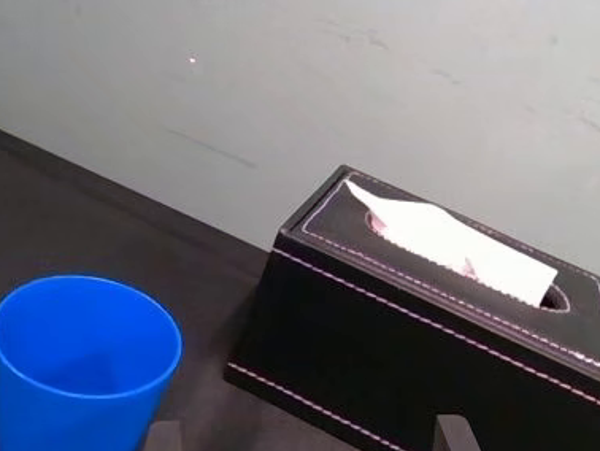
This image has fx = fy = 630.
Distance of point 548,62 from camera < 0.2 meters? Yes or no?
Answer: no
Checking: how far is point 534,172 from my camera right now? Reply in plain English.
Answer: The distance from the camera to point 534,172 is 64.3 centimeters.
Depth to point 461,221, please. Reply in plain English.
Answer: Measured from the camera, point 461,221 is 37.4 centimeters away.
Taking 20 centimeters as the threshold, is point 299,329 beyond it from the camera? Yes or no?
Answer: yes
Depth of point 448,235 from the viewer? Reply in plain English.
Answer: In camera coordinates, point 448,235 has a depth of 34.3 centimeters.
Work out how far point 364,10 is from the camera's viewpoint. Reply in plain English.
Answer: In this image, the depth of point 364,10 is roughly 63.9 centimeters.
